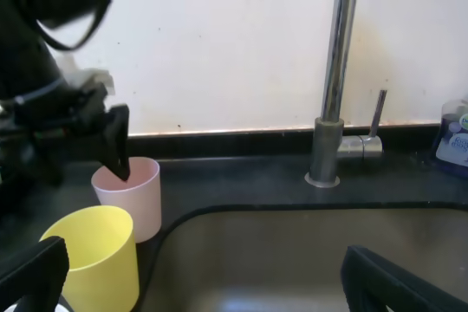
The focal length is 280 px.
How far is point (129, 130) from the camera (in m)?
0.501
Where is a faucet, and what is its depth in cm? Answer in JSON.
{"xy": [334, 87], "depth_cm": 34.1}
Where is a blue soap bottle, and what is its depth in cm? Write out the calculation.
Position in the image: (464, 130)
Edge pixels: (459, 100), (459, 174)
Span in the image = 174 - 100 = 74 px
Physical span ≈ 10.4 cm
Distance from the camera = focal length · physical span / span in the image = 280 · 10.4 / 74 = 39.4 cm
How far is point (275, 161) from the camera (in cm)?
46.2
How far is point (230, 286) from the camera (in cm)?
28.6
